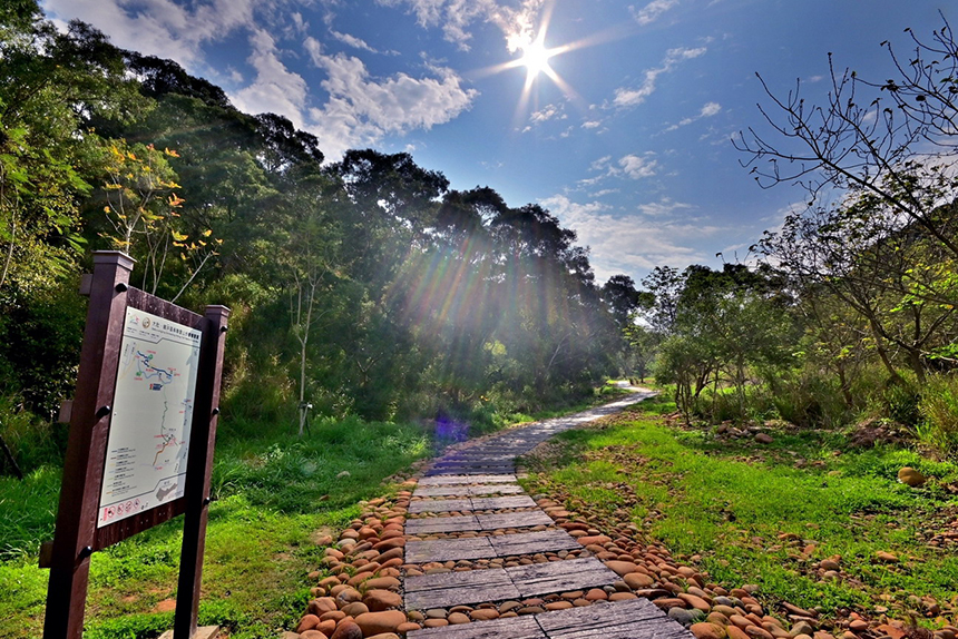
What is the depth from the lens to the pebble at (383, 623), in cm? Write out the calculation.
Edges: (358, 625), (406, 617)
Physical span parallel to the image plane ≈ 27.8 cm
Apparent span = √((406 − 358)² + (625 − 617)²) = 49 px
Focal length ≈ 400 px
Depth = focal length × physical span ÷ apparent span = 400 × 27.8 ÷ 49 = 226.9 cm
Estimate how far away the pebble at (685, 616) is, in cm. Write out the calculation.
Edges: (667, 614), (698, 619)
Physical span parallel to the image plane ≈ 18.6 cm
Apparent span = √((698 − 667)² + (619 − 614)²) = 31 px
Depth = focal length × physical span ÷ apparent span = 400 × 18.6 ÷ 31 = 240.0 cm
